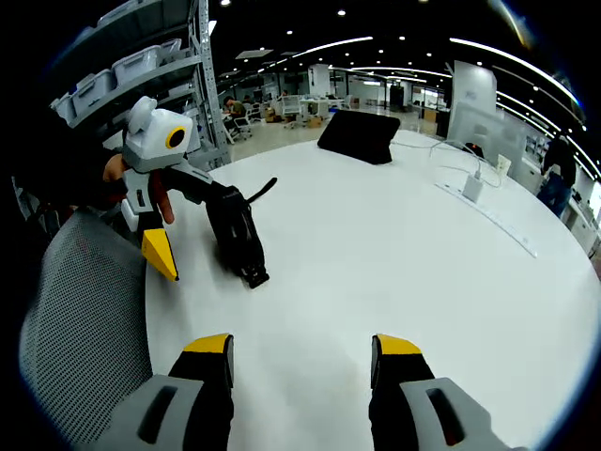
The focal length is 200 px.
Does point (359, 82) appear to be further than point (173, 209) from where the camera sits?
Yes

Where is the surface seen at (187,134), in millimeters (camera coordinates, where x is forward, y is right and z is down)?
(165, -121, -109)

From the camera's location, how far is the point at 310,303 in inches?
7.61

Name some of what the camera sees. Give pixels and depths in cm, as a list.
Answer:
- tape measure (236,230): 20.5 cm

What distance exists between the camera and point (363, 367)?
0.454 feet

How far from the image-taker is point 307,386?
13.2cm

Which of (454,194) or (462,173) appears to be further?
(462,173)

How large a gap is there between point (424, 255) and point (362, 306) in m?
0.114

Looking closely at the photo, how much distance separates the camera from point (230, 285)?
21.7cm

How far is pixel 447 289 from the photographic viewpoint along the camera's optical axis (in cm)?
17.9

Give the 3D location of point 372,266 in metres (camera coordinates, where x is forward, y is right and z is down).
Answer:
(0.218, 0.082, 0.033)

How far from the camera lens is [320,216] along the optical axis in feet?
0.963

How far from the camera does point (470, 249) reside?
0.707 feet

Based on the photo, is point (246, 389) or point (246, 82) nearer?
point (246, 389)

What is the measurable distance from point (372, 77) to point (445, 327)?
614.1cm

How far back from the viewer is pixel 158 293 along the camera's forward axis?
0.209m

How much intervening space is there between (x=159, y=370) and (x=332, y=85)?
626.1 centimetres

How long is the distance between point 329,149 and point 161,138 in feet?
1.497
